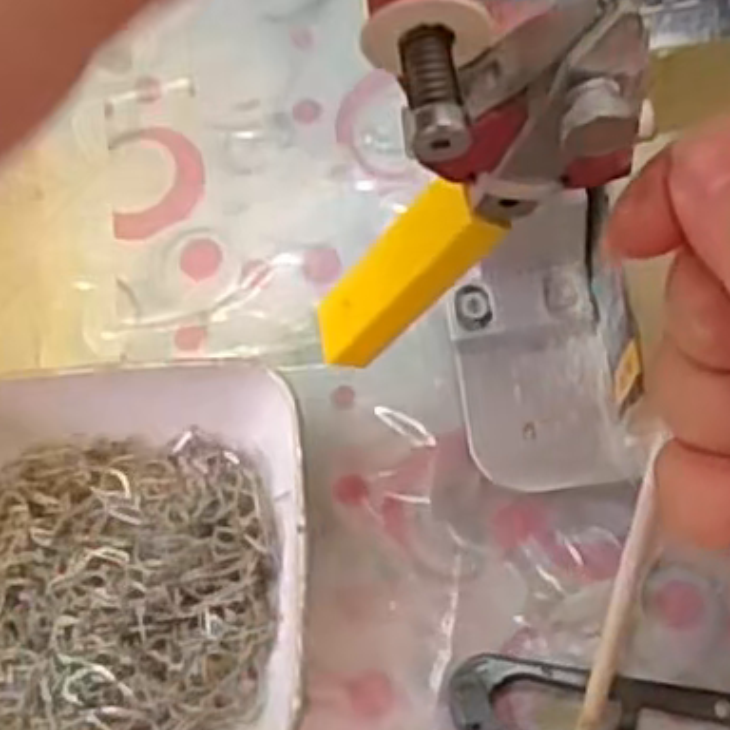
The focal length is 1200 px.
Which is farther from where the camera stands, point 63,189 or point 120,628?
point 63,189

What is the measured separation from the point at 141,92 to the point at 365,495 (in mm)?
136

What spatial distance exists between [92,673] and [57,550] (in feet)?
0.103

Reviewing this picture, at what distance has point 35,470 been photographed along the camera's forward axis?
30.8 cm

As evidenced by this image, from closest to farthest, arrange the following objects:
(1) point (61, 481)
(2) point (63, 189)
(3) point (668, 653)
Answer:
1. (3) point (668, 653)
2. (1) point (61, 481)
3. (2) point (63, 189)

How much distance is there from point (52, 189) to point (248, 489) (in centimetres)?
10.9

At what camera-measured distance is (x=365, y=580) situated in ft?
0.973

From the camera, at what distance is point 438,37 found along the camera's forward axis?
0.175m

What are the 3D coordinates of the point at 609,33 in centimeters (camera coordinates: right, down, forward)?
(3.5, -4.7, 16.6)

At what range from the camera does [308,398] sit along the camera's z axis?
0.311 meters

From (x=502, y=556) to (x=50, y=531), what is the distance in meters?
0.108

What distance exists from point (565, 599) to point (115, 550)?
0.351 ft

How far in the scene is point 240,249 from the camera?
32.8cm

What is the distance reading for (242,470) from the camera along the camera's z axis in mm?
300

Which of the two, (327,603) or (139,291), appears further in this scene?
(139,291)

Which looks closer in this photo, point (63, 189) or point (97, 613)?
point (97, 613)

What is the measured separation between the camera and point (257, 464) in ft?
0.986

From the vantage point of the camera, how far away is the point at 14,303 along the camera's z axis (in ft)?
1.100

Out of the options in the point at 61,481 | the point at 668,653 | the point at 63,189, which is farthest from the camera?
the point at 63,189

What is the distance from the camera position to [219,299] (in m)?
0.324

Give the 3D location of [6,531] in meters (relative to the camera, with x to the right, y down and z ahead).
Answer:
(-0.084, 0.039, 0.301)

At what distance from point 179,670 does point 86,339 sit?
9.3 centimetres

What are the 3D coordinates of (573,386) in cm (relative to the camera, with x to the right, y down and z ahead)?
(4.9, 0.5, 28.1)
